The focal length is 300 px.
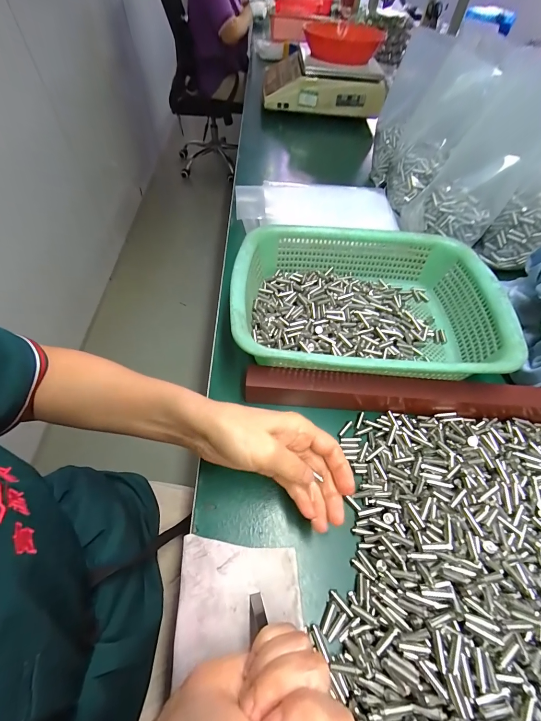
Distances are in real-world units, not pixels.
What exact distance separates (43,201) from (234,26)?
1.154 metres

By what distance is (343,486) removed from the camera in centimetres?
23.6

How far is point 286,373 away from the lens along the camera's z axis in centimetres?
30.8

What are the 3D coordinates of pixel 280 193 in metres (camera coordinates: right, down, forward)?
(0.018, -0.302, 0.540)

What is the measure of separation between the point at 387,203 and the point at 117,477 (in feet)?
2.126

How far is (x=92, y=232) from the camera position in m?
1.225

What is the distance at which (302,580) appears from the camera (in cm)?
24.1

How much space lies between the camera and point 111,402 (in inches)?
10.44

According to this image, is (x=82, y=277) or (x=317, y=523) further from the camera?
(x=82, y=277)

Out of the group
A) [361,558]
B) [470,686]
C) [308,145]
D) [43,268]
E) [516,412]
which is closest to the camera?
[470,686]

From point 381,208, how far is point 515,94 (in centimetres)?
22.2

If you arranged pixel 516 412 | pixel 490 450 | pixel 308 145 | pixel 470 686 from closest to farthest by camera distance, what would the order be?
pixel 470 686 < pixel 490 450 < pixel 516 412 < pixel 308 145

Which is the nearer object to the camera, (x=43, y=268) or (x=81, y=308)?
(x=43, y=268)

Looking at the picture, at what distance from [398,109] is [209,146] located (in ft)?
6.346

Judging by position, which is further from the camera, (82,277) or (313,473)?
(82,277)

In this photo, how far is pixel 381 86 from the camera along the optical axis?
76.4 cm

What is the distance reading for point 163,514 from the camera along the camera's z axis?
1.343 ft

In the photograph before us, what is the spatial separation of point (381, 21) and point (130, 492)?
5.072 feet

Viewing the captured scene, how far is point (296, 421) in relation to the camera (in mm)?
236

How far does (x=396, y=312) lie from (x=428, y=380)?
97mm

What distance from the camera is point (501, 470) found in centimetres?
26.6

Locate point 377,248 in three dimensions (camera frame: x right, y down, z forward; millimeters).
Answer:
(147, -153, 410)

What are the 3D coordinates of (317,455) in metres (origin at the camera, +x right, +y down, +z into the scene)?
(0.039, 0.079, 0.250)
